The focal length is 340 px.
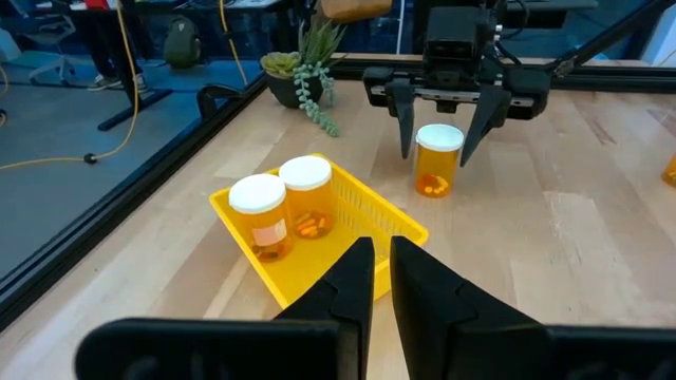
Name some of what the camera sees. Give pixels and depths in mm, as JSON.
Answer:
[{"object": "basket", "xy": [369, 215], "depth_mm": 297}]

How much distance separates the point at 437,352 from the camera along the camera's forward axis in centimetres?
6.4

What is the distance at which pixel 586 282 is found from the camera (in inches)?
10.69

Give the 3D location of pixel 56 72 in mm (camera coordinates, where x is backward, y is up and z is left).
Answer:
(-3387, 1216, 2848)

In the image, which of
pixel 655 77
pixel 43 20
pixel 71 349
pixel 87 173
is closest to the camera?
pixel 71 349

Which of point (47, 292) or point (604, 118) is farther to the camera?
point (604, 118)

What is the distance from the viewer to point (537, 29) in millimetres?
907

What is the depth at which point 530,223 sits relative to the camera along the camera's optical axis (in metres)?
0.33

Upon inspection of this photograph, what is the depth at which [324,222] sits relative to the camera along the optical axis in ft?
1.04

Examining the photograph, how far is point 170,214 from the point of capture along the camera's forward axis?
1.183 feet

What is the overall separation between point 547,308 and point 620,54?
3429mm

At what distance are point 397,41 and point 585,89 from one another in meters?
0.52

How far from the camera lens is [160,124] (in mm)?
2561

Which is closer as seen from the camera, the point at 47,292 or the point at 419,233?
the point at 419,233

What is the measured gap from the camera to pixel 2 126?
2.64m

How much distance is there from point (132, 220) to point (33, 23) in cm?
438.6

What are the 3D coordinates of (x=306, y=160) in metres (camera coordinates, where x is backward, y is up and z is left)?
(-0.308, 0.029, 0.031)

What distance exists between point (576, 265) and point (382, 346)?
0.595 feet
